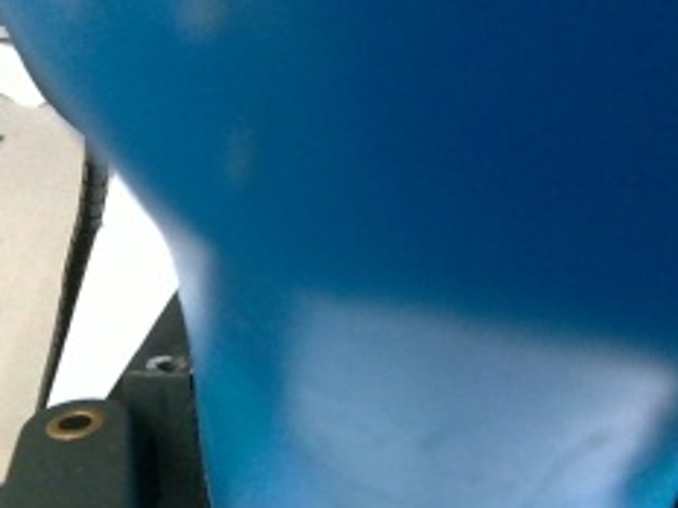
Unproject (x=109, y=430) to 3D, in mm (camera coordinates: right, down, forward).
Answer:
(-27, 21, 73)

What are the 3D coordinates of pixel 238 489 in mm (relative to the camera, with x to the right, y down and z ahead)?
(-12, 28, 74)

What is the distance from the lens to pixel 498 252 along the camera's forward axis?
1.83 inches

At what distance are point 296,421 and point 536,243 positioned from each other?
0.030 metres

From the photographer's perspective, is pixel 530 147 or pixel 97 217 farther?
pixel 97 217

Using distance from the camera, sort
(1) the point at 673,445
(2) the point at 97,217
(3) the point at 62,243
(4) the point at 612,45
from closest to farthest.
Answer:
(4) the point at 612,45, (1) the point at 673,445, (2) the point at 97,217, (3) the point at 62,243

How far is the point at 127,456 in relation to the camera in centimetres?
6.9

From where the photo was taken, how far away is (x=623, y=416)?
2.24 inches

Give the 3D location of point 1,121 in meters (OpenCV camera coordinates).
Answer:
(-0.872, -0.343, 1.634)

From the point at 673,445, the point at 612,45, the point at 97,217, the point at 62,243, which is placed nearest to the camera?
the point at 612,45

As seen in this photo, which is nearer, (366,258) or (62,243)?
(366,258)

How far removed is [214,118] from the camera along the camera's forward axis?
0.046m

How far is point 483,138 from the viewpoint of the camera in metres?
0.042

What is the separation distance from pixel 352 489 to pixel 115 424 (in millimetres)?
30

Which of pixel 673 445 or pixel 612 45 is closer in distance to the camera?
pixel 612 45

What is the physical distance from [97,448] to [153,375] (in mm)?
14

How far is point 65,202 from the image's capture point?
4.555 feet

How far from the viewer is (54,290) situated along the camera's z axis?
1.189m

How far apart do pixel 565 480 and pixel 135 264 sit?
0.256m

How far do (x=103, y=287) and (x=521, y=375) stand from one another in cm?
25.5

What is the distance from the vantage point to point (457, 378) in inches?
2.13

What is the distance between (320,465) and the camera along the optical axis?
0.064 m
